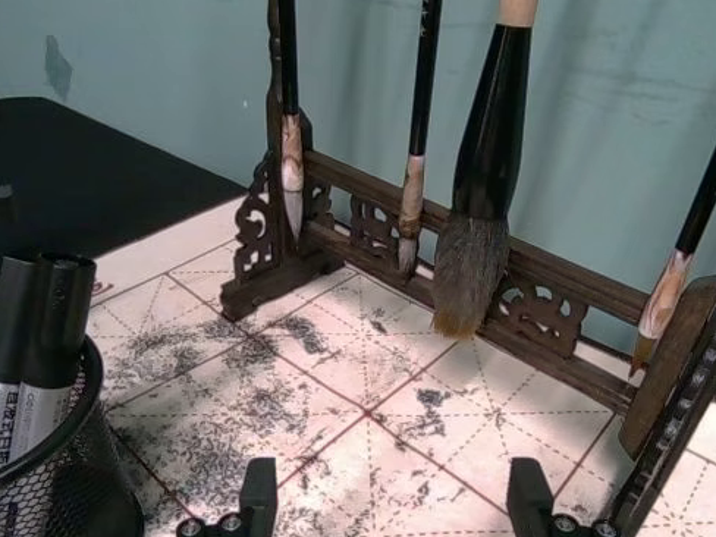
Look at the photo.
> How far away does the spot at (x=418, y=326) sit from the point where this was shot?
37.2 cm
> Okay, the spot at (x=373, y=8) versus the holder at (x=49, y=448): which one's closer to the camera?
the holder at (x=49, y=448)
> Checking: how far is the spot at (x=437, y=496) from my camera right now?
26.6 cm
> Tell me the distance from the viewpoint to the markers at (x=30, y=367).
19.4 cm
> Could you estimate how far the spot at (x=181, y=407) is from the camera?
30.9 cm
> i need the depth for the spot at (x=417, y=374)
33.5 cm
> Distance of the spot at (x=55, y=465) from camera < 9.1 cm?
nope
